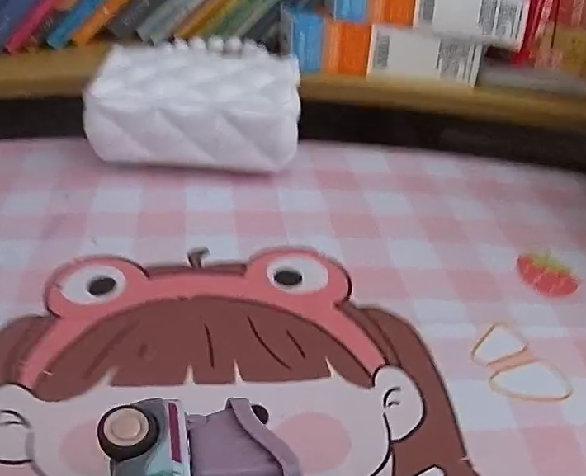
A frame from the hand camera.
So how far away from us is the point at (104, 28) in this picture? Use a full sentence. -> Measured from the camera, the point at (104, 28) is 461 millimetres away.
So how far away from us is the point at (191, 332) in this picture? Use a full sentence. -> Measured from the camera, the point at (191, 332) is 247 millimetres away.
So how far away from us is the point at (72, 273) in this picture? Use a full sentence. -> Measured from the camera, the point at (72, 273) is 272 millimetres away.
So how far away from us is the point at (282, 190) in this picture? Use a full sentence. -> Measured from the camera, the point at (282, 190) is 355 millimetres away.
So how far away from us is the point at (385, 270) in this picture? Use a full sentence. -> Measured from the camera, the point at (385, 270) is 300 millimetres away.
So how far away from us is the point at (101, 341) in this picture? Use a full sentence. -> Measured from the camera, the point at (101, 341) is 237 millimetres away.
